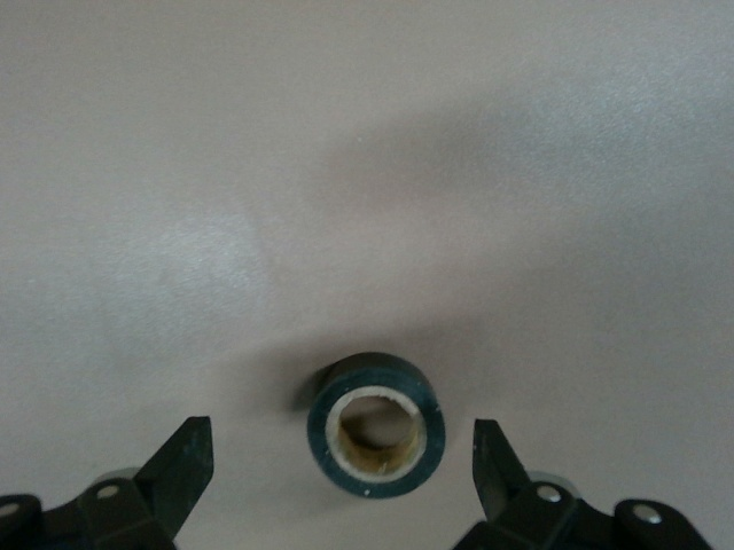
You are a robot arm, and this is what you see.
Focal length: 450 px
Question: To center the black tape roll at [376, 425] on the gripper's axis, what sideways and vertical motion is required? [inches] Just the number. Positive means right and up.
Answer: [0.5, 0.1]

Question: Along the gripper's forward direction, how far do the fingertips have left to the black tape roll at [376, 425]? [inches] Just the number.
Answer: 0.5

